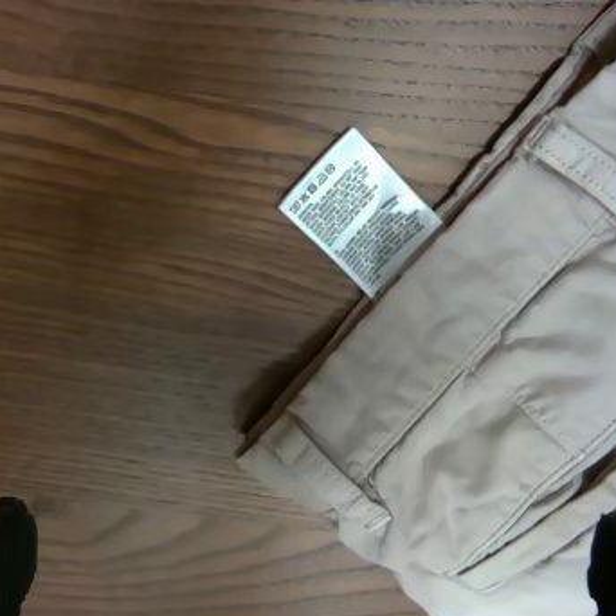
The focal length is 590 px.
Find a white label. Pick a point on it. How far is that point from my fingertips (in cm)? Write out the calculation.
Where the fingertips would meet: at (312, 533), depth ≈ 9.5 cm
White label: at (353, 206), depth ≈ 20.2 cm
Ahead = object depth − fingertip depth = 20.2 − 9.5 = 10.7 cm
Right of the fingertips ≈ 1.3 cm
Down from the fingertips ≈ -7.5 cm
Total distance = √(ahead² + right² + down²) = √(10.7² + 1.3² + (-7.5)²) = 13.1 cm
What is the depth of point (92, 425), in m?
0.230
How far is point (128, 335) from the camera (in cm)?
21.6
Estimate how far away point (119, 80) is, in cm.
18.6
